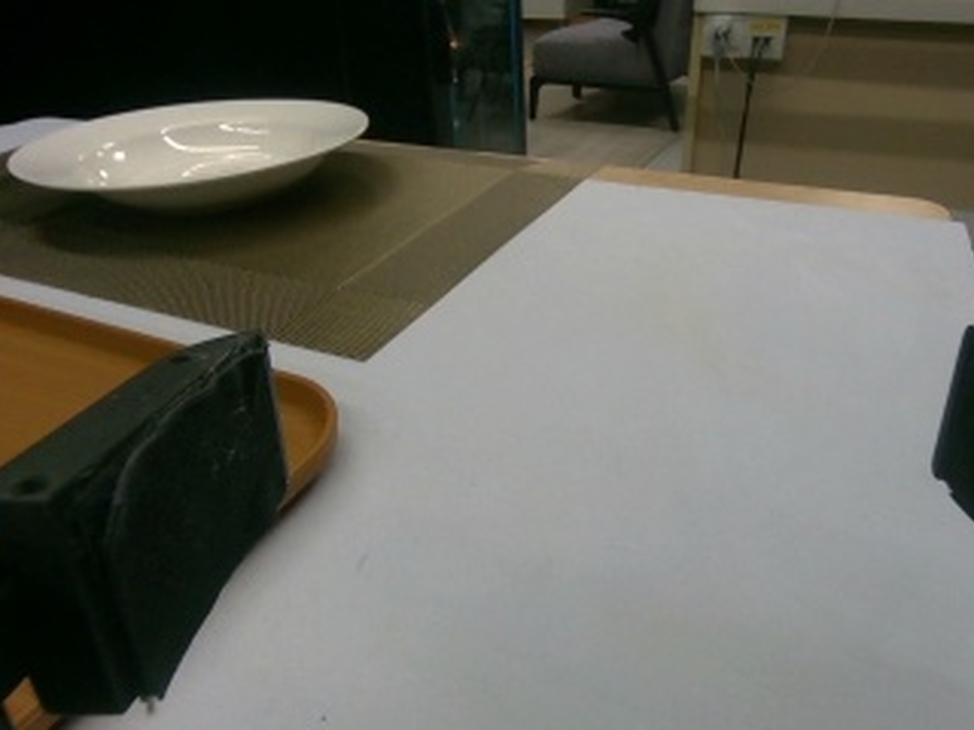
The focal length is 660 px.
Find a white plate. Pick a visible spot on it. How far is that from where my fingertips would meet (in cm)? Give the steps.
Where the fingertips would meet: at (614, 403), depth ≈ 11.2 cm
White plate: at (184, 144), depth ≈ 48.6 cm
Ahead = object depth − fingertip depth = 48.6 − 11.2 = 37.4 cm
Right of the fingertips ≈ -28.8 cm
Down from the fingertips ≈ -16.9 cm
Straight-line distance = √(ahead² + right² + down²) = √(37.4² + (-28.8)² + (-16.9)²) = 50.1 cm
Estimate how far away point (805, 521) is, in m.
0.19
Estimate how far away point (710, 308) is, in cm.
30.1
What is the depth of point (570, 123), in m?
3.47
